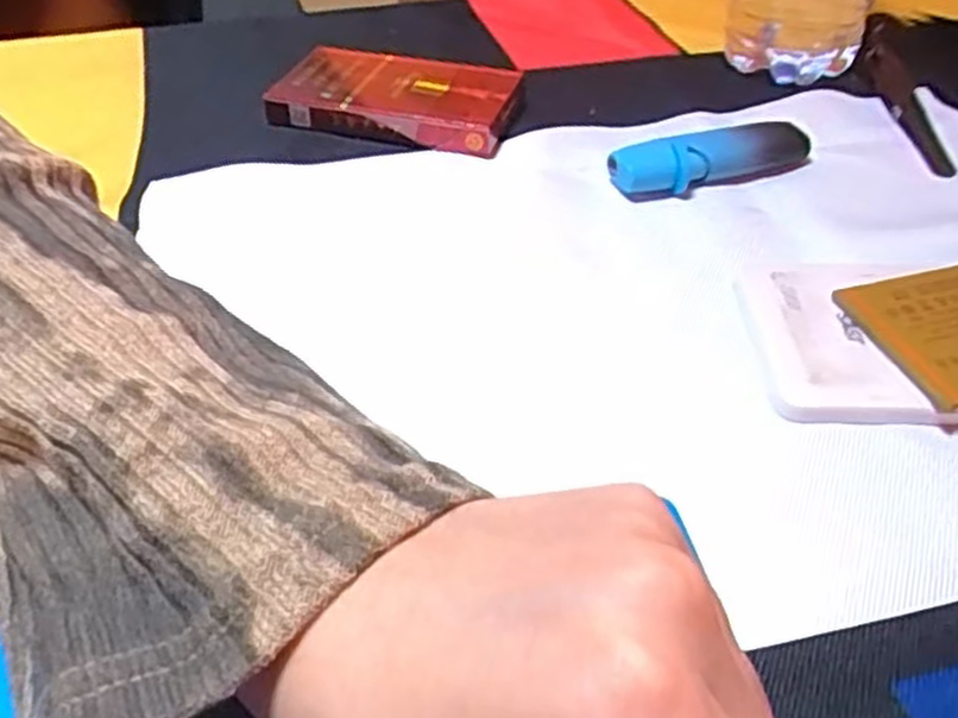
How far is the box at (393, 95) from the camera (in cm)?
38.6
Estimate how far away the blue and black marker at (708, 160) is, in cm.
35.1
